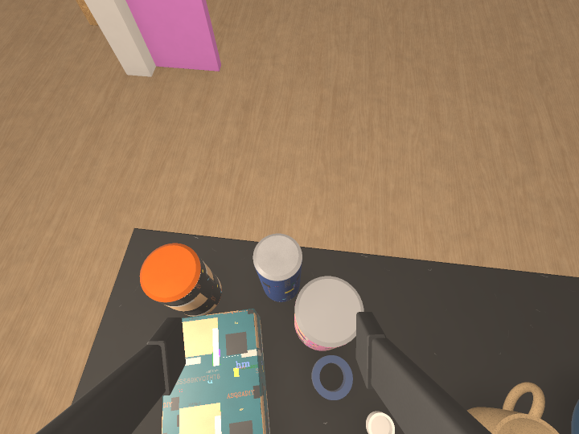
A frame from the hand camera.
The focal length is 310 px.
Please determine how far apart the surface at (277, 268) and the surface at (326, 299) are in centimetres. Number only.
6
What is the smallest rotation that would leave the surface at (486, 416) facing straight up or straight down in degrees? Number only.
89
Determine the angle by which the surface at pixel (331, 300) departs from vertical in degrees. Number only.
90
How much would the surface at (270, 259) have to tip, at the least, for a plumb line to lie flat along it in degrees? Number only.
90
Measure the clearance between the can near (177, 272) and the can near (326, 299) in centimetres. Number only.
11
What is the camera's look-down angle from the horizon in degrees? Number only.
65
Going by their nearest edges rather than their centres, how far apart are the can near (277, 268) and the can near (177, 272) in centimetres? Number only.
6
